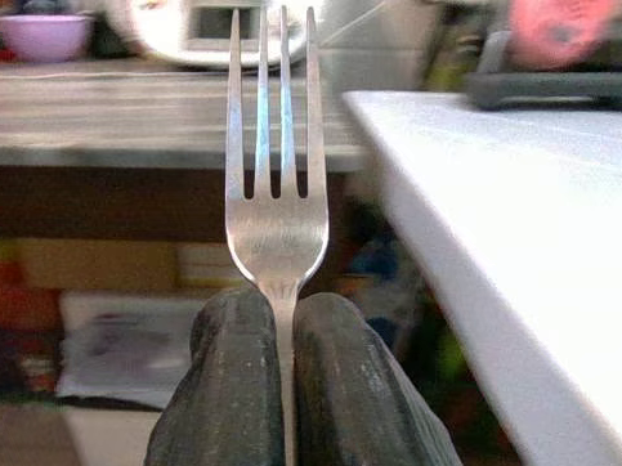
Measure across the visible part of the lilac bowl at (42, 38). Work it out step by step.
Actual span ≈ 13.1 cm
Opposite edges: (3, 38), (86, 38)
Apparent span = 86 − 3 = 83 px
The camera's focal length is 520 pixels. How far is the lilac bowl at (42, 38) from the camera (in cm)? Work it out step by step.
Depth = focal length × actual span / apparent span = 520 × 13.1 / 83 = 82.1 cm
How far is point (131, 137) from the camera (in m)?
0.44
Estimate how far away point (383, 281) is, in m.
0.84
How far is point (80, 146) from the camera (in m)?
0.42
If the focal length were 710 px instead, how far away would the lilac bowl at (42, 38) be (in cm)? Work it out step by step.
Depth = focal length × actual span / apparent span = 710 × 13.1 / 83 = 112.1 cm
